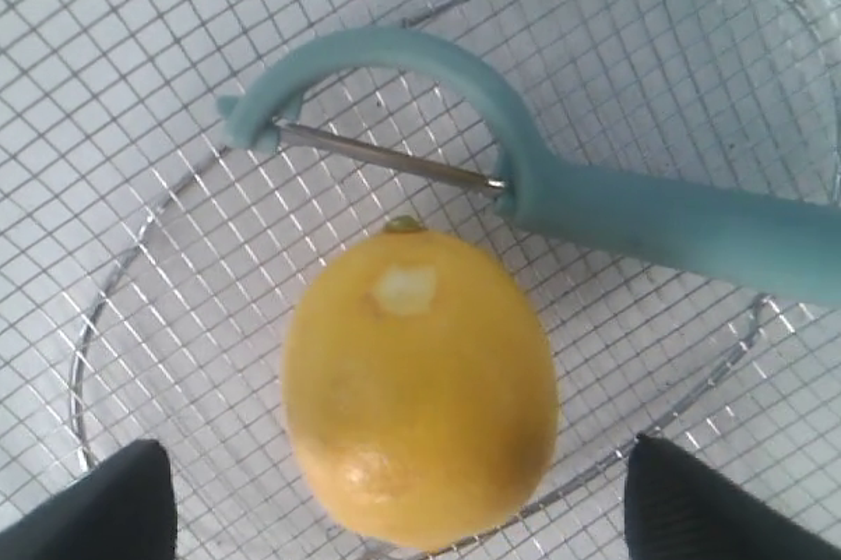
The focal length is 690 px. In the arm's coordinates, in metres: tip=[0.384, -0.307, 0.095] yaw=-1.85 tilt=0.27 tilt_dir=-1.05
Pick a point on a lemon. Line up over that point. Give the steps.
Lemon: at (419, 398)
Where the gripper would land: (400, 485)
Error right in the image ≈ 0.003 m
Error up in the image ≈ 0.015 m
Image right, in the arm's axes = (cos(yaw), sin(yaw)) = (cos(-1.85), sin(-1.85)) = (-0.276, -0.961)
Image up, in the arm's axes = (-sin(yaw), cos(yaw)) = (0.961, -0.276)
Move = error right * image right + error up * image up = 0.003 * (-0.276, -0.961) + 0.015 * (0.961, -0.276) = (0.014, -0.007) m
Goal = tip + move = (0.384, -0.307) + (0.014, -0.007) = (0.398, -0.314) m
Length of the move = sqrt(0.014^2 + (-0.007)^2) = 0.016 m
Lined up before moving (within 0.02 m)? 0.016 < 0.02, so yes
